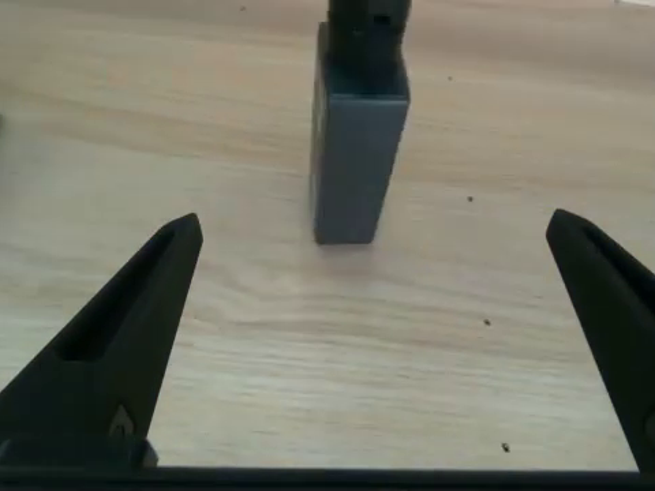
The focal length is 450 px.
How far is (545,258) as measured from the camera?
0.270 metres

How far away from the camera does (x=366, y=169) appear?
20.5 cm

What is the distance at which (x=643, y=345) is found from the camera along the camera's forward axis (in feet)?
0.263

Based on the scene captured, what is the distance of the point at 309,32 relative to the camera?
15.20 inches

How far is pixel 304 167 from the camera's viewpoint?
0.951ft

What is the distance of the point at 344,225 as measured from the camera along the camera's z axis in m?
0.237

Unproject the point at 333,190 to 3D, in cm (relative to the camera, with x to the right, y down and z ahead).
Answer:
(0.3, -2.7, 21.5)

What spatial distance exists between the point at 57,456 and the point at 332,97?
147 millimetres

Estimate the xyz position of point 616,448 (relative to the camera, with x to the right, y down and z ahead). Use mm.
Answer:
(132, 93, 197)

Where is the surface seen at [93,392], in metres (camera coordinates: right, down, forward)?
(-0.035, 0.022, 0.069)

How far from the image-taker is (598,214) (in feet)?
0.935

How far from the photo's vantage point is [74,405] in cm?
6.7

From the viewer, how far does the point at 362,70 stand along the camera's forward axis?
179 mm

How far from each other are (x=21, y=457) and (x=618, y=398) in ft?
0.337

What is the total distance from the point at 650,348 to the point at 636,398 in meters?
0.011
